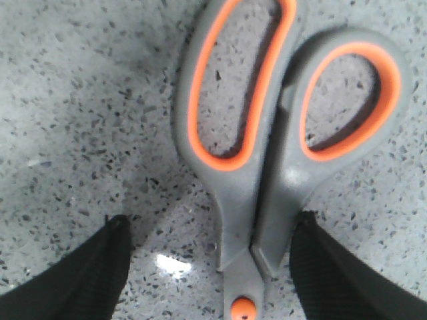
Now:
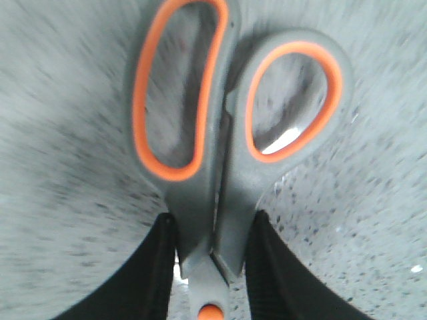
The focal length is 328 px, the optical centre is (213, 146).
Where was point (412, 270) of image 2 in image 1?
out of view
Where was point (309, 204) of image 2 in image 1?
[392, 202]
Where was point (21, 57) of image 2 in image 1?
out of view
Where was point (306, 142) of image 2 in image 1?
moved
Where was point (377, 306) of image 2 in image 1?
out of view
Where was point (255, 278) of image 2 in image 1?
on the gripper
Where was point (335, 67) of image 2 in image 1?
moved
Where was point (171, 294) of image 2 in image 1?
on the gripper
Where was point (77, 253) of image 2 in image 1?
hidden
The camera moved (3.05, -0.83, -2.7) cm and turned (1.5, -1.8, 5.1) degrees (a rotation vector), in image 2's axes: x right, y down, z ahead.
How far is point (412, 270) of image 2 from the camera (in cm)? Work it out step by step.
In image 1: out of view, so can't triangulate
Estimated depth ≈ 15.8 cm
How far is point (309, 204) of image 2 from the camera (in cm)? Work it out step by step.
In image 1: (392, 202)
Lens distortion: small
Without the rotation = (392, 202) rotated by (-1.5, 1.8, -5.1) degrees = (411, 195)
Disparity in x = 411 - 309 = 102 px
Pixels from centre = 411 - 213 = 198 px
Depth = (focal length × move right - pixels from centre × move ahead) / disparity = (328 × 3.05 - 198 × (-2.7)) / 102 = (1000.4 - (-534.6)) / 102 = 1535 / 102 = 15.0 cm
